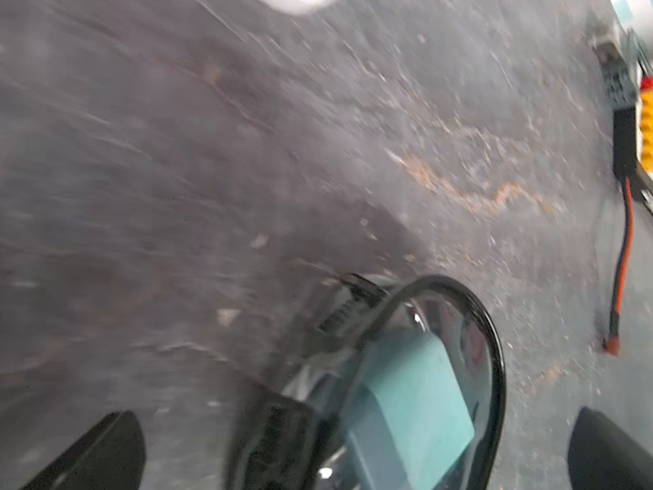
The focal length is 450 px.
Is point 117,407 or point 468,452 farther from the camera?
point 468,452

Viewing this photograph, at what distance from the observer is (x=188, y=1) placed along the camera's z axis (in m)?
0.138

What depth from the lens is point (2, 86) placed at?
0.357ft

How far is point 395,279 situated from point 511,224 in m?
0.107

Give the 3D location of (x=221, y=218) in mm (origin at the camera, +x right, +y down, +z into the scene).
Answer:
(-33, -9, 145)

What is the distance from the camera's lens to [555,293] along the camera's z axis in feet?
0.963

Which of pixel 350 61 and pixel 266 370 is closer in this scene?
pixel 266 370

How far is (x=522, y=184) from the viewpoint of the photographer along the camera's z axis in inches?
10.79

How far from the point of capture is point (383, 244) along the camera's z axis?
19.2cm

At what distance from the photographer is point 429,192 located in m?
0.213

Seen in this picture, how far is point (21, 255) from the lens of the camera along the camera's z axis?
11.2 centimetres

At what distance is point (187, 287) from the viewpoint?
0.138m

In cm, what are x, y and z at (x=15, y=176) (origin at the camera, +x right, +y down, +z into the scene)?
(-7.5, -1.6, 11.1)

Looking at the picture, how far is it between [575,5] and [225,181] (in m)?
0.369

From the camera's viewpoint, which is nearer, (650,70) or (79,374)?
(79,374)

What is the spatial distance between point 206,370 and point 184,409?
0.011m

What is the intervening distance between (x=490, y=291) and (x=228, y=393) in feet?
0.510
